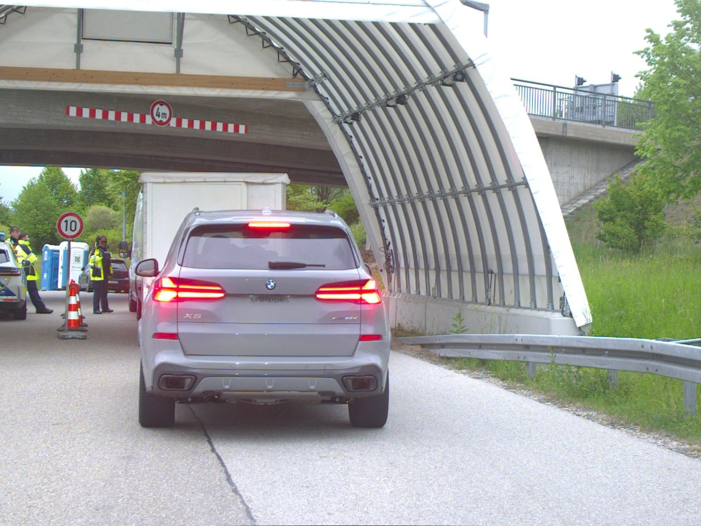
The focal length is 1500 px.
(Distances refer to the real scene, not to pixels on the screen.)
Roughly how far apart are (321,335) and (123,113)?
31058 millimetres

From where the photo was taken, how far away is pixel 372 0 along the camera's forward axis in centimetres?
1938

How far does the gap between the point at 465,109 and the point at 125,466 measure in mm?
13501

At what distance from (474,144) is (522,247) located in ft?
5.99

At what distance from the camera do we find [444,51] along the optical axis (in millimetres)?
21753

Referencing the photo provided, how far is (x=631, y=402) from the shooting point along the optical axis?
14.2 m

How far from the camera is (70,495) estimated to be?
879 cm

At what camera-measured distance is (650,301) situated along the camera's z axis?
2074 centimetres

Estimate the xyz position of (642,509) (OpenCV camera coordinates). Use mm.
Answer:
(1687, 1414, 8694)

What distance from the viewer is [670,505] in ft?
28.8

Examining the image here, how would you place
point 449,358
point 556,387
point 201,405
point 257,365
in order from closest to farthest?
point 257,365
point 201,405
point 556,387
point 449,358

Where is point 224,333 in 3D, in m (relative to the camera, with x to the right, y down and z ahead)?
(-0.92, 0.51, 11.05)

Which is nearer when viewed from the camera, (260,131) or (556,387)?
(556,387)

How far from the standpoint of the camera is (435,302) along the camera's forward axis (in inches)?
1036

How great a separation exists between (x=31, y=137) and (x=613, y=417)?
112ft

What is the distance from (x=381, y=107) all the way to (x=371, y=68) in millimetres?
894

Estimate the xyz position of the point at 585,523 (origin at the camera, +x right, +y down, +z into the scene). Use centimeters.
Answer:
(130, 143, 832)

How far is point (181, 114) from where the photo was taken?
139 ft

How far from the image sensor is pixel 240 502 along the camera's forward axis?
8714 millimetres

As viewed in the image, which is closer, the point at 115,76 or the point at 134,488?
the point at 134,488

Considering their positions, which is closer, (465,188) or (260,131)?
(465,188)

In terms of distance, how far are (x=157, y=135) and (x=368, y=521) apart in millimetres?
40576

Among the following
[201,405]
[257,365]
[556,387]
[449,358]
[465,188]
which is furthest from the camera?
[465,188]
